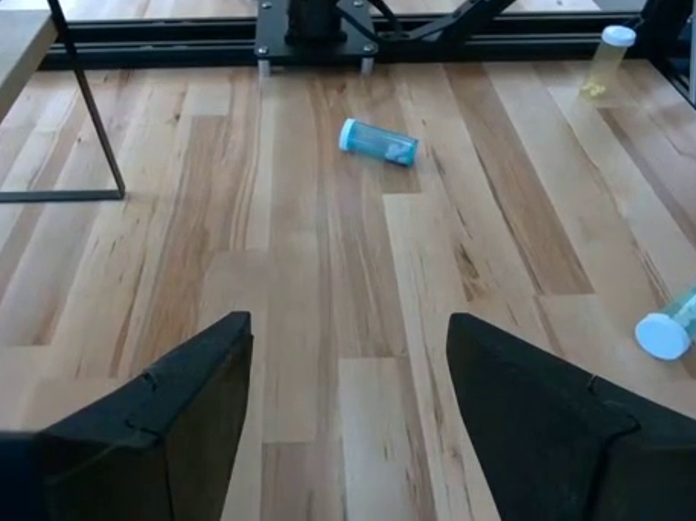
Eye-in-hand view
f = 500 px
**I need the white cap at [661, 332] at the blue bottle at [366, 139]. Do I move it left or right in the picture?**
left

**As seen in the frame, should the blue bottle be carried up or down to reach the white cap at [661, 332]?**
down

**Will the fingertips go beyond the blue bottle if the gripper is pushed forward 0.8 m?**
yes

